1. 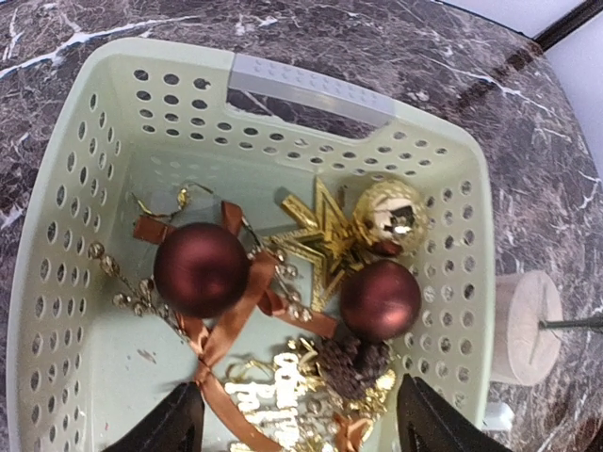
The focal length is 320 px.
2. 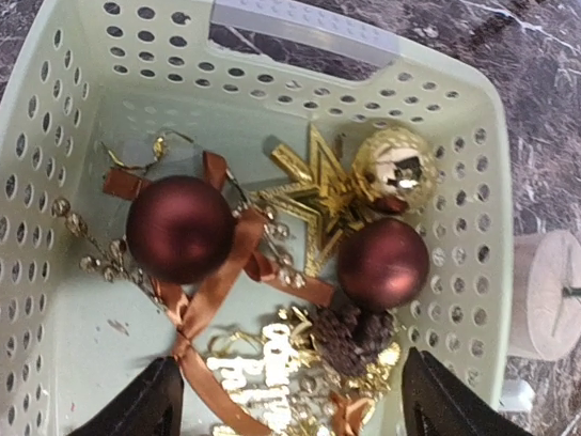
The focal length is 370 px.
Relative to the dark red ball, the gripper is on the right.
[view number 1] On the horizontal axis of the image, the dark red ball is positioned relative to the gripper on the left.
